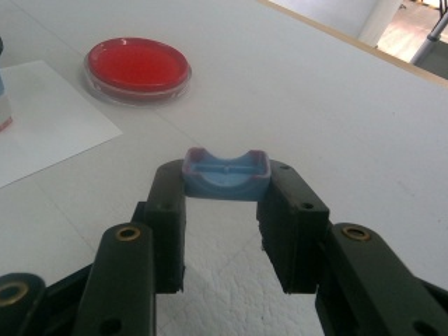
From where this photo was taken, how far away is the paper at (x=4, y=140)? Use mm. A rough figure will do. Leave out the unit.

161

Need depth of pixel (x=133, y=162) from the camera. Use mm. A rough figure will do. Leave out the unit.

173

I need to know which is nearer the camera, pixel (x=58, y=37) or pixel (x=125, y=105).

pixel (x=125, y=105)

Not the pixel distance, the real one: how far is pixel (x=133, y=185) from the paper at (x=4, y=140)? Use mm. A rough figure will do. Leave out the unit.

79

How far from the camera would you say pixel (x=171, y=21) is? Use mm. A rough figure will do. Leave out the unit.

327

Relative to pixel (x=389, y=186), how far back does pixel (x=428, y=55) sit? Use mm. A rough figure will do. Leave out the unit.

1223

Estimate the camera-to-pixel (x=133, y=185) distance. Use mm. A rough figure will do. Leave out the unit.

162

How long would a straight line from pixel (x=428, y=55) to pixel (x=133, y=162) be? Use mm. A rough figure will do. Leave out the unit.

1662

